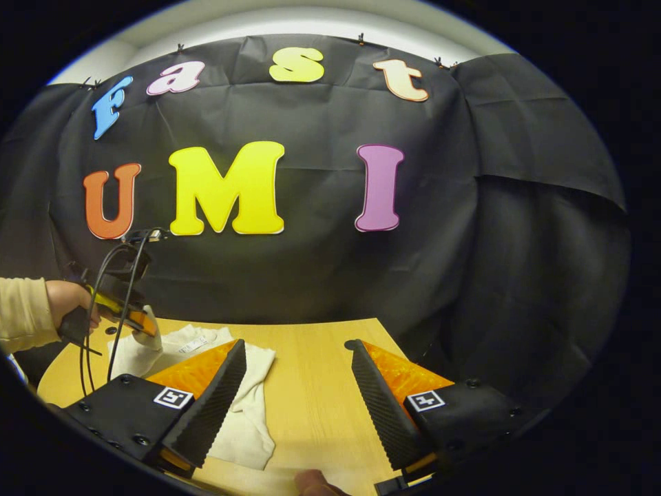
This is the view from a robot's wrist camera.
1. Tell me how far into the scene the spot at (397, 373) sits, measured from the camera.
9.7 cm
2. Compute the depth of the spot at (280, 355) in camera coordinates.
55.5 cm
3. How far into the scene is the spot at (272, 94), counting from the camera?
58.0 cm
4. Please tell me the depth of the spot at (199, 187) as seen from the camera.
57.7 cm
